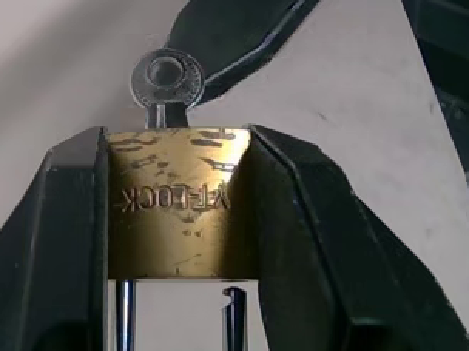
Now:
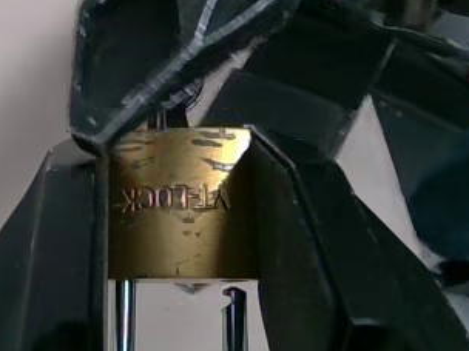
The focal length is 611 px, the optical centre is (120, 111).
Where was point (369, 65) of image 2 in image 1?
moved
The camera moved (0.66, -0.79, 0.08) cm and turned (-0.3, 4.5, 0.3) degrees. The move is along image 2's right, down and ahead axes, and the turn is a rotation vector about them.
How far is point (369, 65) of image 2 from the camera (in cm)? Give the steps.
Same point in image 1: it moved, so can't triangulate
Estimated depth ≈ 13.1 cm
